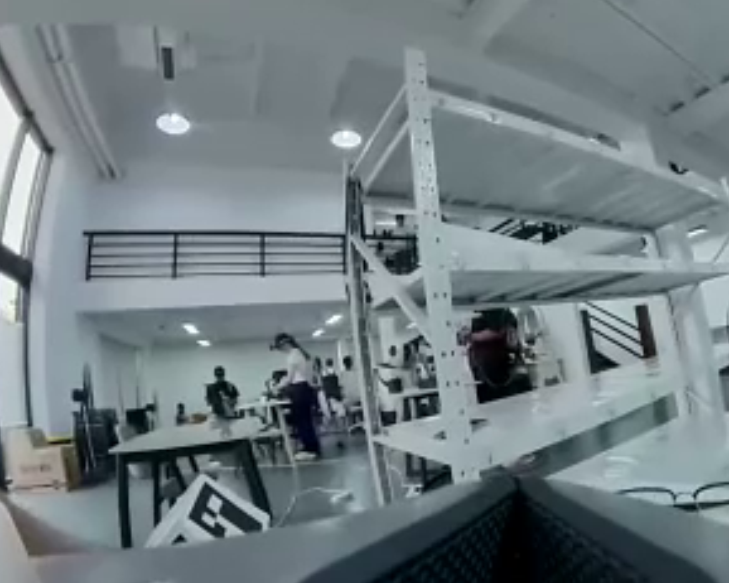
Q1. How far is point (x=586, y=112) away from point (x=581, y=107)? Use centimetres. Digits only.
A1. 7

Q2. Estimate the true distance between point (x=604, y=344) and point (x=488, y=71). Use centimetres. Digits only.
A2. 455

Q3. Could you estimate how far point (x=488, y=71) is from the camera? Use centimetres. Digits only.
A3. 178

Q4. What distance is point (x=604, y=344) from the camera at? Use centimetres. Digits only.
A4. 474

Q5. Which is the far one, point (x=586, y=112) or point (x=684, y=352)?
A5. point (x=586, y=112)

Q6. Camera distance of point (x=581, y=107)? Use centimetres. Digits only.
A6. 197

